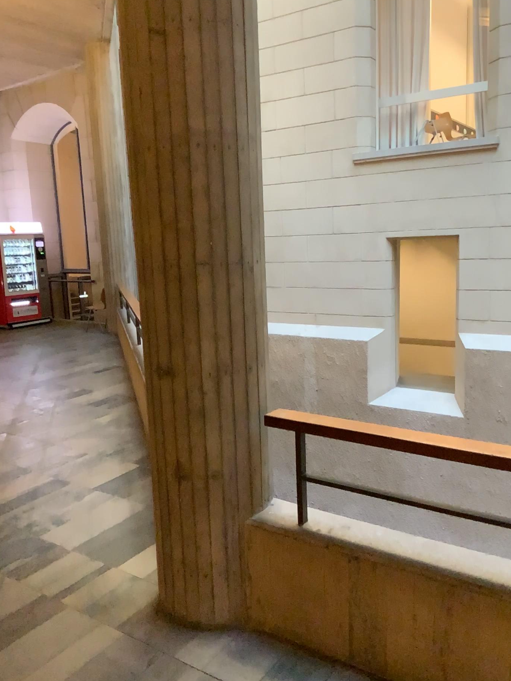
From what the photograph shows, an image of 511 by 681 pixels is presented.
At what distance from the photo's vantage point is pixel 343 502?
2.48 metres

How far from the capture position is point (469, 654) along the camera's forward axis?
2.03 metres

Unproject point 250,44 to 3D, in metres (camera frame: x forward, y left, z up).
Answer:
(2.31, 0.02, 1.16)

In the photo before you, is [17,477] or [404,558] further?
[17,477]

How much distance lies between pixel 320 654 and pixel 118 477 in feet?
6.97

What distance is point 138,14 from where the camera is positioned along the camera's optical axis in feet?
7.12

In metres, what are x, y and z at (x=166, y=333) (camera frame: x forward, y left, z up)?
(2.33, 0.35, 0.03)

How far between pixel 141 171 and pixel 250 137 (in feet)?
1.48

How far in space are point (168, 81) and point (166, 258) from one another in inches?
25.2

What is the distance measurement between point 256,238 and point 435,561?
53.7 inches

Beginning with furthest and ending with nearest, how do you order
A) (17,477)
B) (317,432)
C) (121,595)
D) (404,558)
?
(17,477)
(121,595)
(317,432)
(404,558)

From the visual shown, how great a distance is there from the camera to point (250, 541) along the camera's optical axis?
8.22 ft

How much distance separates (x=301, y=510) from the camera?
96.1 inches

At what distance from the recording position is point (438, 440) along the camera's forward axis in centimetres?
213

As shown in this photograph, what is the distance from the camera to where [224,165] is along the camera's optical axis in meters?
2.22

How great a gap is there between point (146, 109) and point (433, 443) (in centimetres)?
161

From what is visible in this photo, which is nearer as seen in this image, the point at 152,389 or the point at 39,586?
the point at 152,389

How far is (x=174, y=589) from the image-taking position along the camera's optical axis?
2580mm

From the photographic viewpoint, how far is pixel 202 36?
212 centimetres

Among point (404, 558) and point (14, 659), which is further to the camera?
point (14, 659)

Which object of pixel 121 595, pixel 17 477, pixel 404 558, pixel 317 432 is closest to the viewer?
pixel 404 558

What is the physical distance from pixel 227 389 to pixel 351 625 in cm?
100

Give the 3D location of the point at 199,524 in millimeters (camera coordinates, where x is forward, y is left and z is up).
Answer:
(2466, 229, -758)
